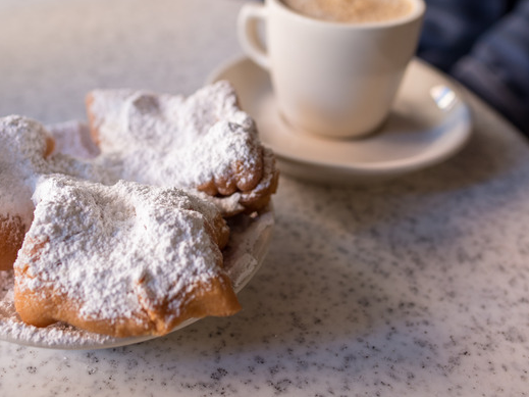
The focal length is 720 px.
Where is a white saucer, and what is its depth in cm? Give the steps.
Position in the image: (375, 153)
Opposite edges: (208, 80), (469, 133)
Apparent size = √((469 - 208)² + (133 - 80)²) = 266 px
Actual size ≈ 17.0 cm
Distance = focal length × actual size / apparent size = 720 × 17.0 / 266 = 46.0 cm
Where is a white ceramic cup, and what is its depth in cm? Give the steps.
Position in the image: (331, 58)
Opposite edges: (240, 40), (403, 72)
Apparent size = √((403 - 240)² + (72 - 40)²) = 166 px
Actual size ≈ 10.1 cm
Distance = focal length × actual size / apparent size = 720 × 10.1 / 166 = 43.8 cm
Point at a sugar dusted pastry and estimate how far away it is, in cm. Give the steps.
Position in the image: (120, 259)
Opposite edges: (20, 253), (220, 263)
Apparent size = √((220 - 20)² + (263 - 253)²) = 200 px
Actual size ≈ 7.5 cm
Distance = focal length × actual size / apparent size = 720 × 7.5 / 200 = 27.0 cm
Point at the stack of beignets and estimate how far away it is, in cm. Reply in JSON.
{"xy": [95, 205], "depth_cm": 28.7}
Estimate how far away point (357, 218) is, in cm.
40.4
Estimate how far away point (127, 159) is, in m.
0.337
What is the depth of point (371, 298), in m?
0.348
